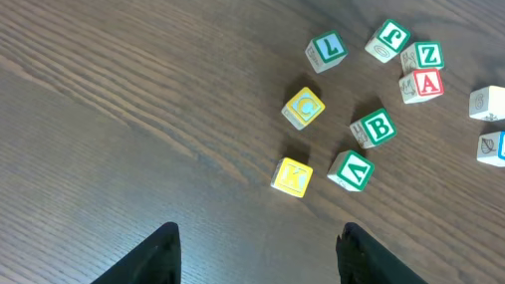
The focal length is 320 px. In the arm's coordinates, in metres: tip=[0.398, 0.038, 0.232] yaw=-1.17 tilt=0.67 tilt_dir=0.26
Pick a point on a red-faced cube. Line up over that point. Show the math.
Red-faced cube: pixel (421, 85)
Where the gripper would land: (229, 207)
Error right in the image ≈ 0.196 m
Error up in the image ≈ 0.128 m
Image right, in the arm's axes = (cos(yaw), sin(yaw)) = (cos(-1.17), sin(-1.17)) = (0.390, -0.921)
Image up, in the arm's axes = (-sin(yaw), cos(yaw)) = (0.921, 0.390)
Move = error right · image right + error up · image up = 0.196 · (0.390, -0.921) + 0.128 · (0.921, 0.390) = (0.194, -0.131) m
Goal = tip + move = (0.398, 0.038) + (0.194, -0.131) = (0.592, -0.093) m
Distance to move = √(0.194² + (-0.131)²) = 0.234 m
Lined up before moving (within 0.02 m)? 0.234 ≥ 0.02, so no
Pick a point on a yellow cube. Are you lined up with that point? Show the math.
Yellow cube: pixel (293, 172)
Where the gripper would land: (229, 207)
Error right in the image ≈ 0.059 m
Error up in the image ≈ 0.034 m
Image right, in the arm's axes = (cos(yaw), sin(yaw)) = (cos(-1.17), sin(-1.17)) = (0.390, -0.921)
Image up, in the arm's axes = (-sin(yaw), cos(yaw)) = (0.921, 0.390)
Move = error right · image right + error up · image up = 0.059 · (0.390, -0.921) + 0.034 · (0.921, 0.390) = (0.054, -0.041) m
Goal = tip + move = (0.398, 0.038) + (0.054, -0.041) = (0.452, -0.003) m
Distance to move = √(0.054² + (-0.041)²) = 0.068 m
Lined up (within 0.02 m)? 0.068 ≥ 0.02, so no
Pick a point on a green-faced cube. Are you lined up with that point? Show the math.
Green-faced cube: pixel (327, 51)
Where the gripper would land: (229, 207)
Error right in the image ≈ 0.094 m
Error up in the image ≈ 0.159 m
Image right, in the arm's axes = (cos(yaw), sin(yaw)) = (cos(-1.17), sin(-1.17)) = (0.390, -0.921)
Image up, in the arm's axes = (-sin(yaw), cos(yaw)) = (0.921, 0.390)
Move = error right · image right + error up · image up = 0.094 · (0.390, -0.921) + 0.159 · (0.921, 0.390) = (0.183, -0.025) m
Goal = tip + move = (0.398, 0.038) + (0.183, -0.025) = (0.581, 0.013) m
Distance to move = √(0.183² + (-0.025)²) = 0.185 m
Lined up (within 0.02 m)? 0.185 ≥ 0.02, so no
